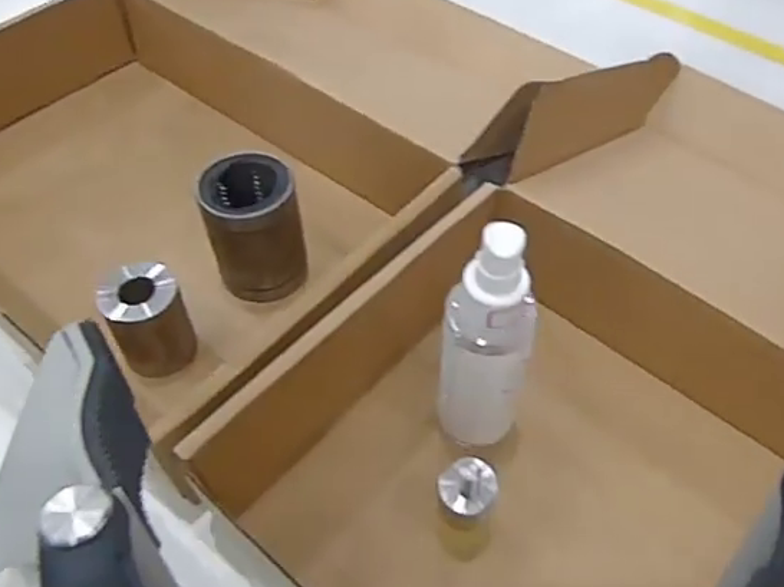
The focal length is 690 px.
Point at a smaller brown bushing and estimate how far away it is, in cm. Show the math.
Location: (144, 319)
Edges: (123, 267), (176, 372)
Span in pixels = √((176 - 123)² + (372 - 267)²) = 118 px
Real span ≈ 6.0 cm
Depth = focal length · real span / span in pixels = 690 · 6.0 / 118 = 35.1 cm
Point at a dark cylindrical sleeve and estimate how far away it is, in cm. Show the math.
Location: (247, 227)
Edges: (209, 240), (300, 215)
Span in pixels = √((300 - 209)² + (240 - 215)²) = 94 px
Real span ≈ 4.8 cm
Depth = focal length · real span / span in pixels = 690 · 4.8 / 94 = 35.2 cm
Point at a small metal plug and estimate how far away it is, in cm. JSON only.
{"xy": [467, 492], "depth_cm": 28.7}
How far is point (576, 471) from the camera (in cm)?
34.5
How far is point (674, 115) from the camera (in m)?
0.52
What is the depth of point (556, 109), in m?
0.39
